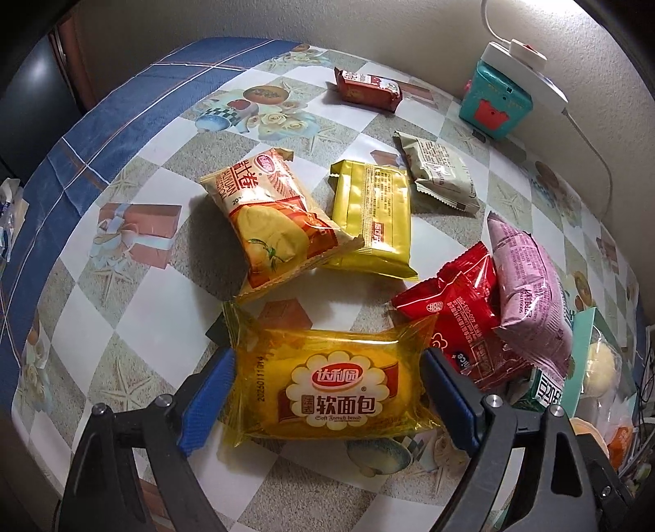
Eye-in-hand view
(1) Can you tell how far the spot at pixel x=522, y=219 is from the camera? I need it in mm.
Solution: 190 millimeters.
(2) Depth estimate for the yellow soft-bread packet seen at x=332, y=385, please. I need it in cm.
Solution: 9 centimeters.
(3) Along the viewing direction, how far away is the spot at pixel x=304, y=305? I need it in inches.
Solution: 6 inches.
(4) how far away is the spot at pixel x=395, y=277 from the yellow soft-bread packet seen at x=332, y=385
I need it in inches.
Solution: 3 inches.
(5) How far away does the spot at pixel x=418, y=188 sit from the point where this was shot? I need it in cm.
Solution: 16 centimeters.
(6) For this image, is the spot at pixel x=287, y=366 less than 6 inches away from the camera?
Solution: Yes.
